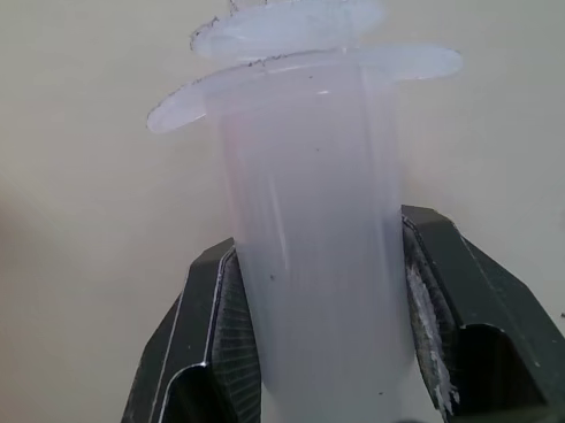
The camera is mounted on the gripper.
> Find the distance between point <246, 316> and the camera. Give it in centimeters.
8 centimeters
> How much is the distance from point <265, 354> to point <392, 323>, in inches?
1 inch
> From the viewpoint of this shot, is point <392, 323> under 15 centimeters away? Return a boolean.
true
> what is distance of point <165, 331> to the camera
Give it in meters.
0.07 meters
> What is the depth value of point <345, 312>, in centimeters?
8 centimeters
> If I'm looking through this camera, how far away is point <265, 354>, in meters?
0.09 meters
